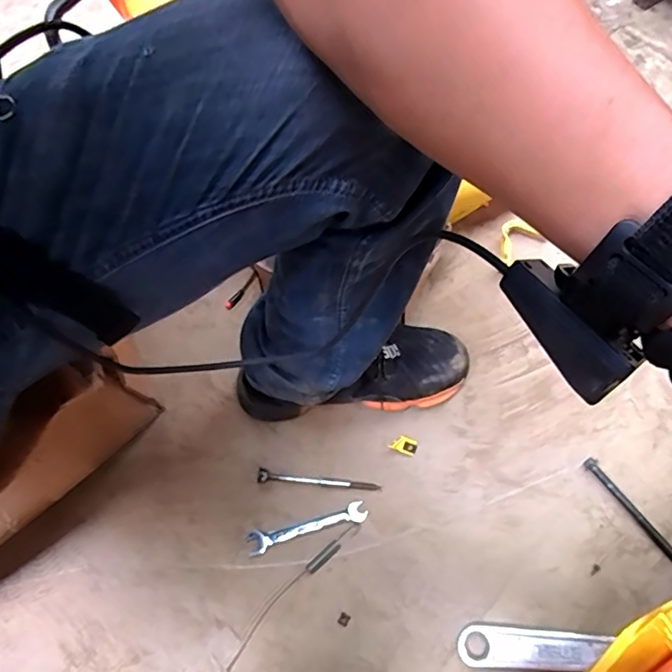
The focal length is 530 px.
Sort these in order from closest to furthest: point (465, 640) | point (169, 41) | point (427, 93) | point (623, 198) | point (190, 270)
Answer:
1. point (623, 198)
2. point (427, 93)
3. point (169, 41)
4. point (190, 270)
5. point (465, 640)

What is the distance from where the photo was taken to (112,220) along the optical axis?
1.028ft

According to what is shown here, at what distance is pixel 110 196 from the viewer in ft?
0.994

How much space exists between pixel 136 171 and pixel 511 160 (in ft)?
0.664

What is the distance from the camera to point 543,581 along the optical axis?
0.547 m

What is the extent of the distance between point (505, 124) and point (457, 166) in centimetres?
3.2

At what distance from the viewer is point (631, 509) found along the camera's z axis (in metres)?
0.569

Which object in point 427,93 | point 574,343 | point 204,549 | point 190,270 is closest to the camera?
point 427,93

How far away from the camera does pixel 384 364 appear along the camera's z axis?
0.590 m

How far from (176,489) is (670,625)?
0.502 meters

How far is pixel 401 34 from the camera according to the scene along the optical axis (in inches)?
7.32

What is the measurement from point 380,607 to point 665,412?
418 mm

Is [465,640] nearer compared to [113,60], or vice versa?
[113,60]

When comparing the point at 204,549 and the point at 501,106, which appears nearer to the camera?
the point at 501,106

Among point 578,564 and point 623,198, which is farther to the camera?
point 578,564

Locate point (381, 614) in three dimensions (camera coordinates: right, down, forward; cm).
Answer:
(5.1, 29.2, 55.5)

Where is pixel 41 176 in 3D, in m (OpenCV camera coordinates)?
(-0.156, -0.086, 0.309)

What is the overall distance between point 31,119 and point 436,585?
533mm

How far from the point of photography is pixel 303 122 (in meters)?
0.263

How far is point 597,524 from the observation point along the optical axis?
0.570 meters

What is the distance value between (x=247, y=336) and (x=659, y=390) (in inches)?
20.29

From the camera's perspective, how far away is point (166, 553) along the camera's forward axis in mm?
604

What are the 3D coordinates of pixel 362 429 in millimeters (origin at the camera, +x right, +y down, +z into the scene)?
(35, 113, 638)
